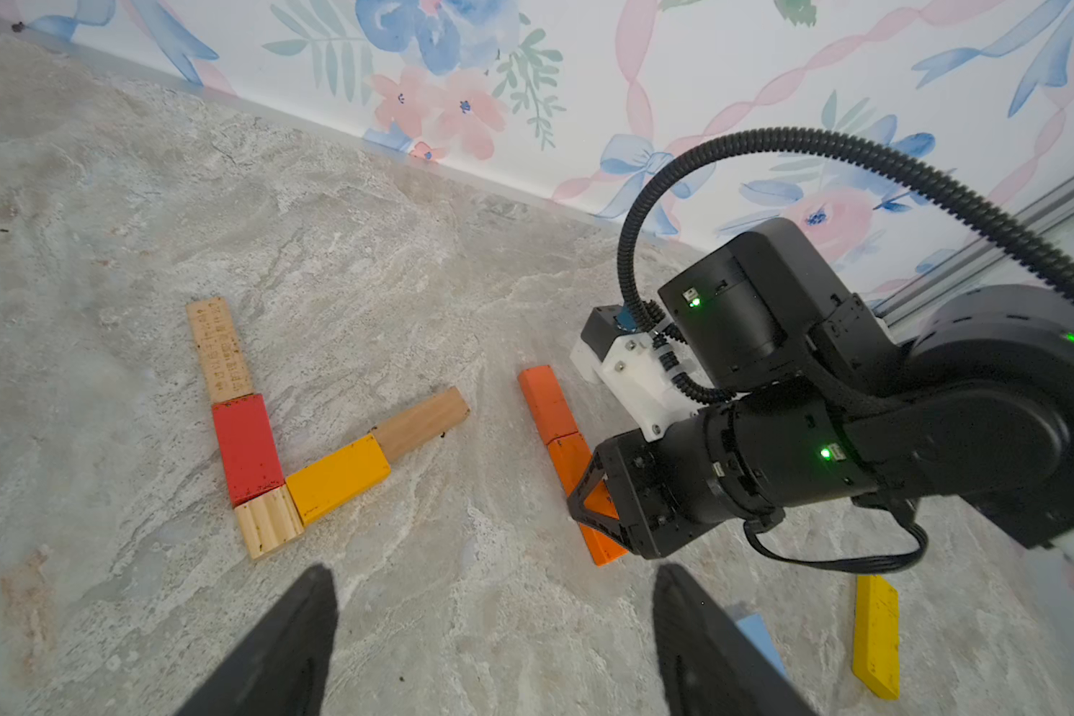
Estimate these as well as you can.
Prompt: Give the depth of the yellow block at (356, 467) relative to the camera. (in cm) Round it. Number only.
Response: 32

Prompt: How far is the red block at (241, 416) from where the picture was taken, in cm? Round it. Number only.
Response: 31

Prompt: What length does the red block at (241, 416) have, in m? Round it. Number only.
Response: 0.06

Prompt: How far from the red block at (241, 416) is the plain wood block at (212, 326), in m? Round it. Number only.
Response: 0.07

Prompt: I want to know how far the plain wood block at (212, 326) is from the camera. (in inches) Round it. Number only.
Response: 13

